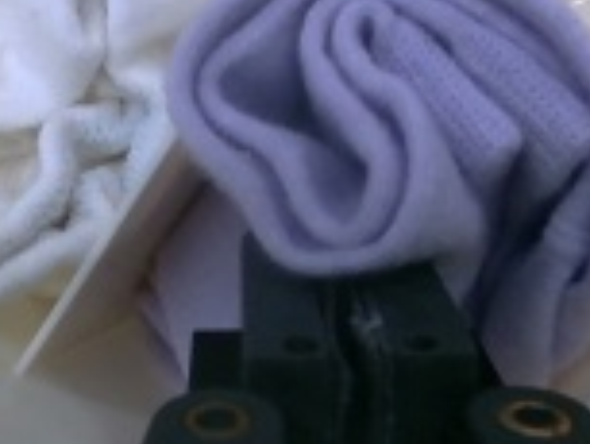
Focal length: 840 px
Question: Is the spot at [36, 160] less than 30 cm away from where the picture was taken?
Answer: yep

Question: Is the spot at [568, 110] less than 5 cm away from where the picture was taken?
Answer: nope

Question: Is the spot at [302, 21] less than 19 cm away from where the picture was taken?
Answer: yep

